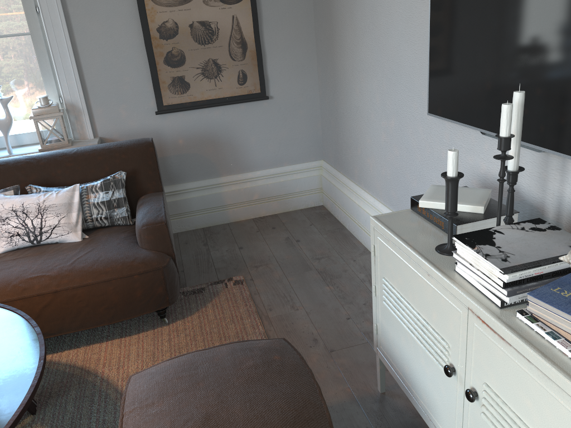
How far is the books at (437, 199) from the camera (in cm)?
162.8
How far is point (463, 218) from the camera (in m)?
1.59
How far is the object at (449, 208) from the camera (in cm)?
137.9
